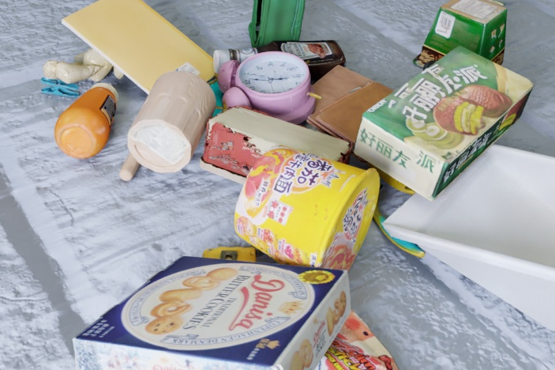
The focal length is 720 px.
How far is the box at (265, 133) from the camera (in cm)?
87.1
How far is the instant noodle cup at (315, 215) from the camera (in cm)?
75.4
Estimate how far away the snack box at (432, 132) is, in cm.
88.8
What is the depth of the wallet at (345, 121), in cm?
93.8
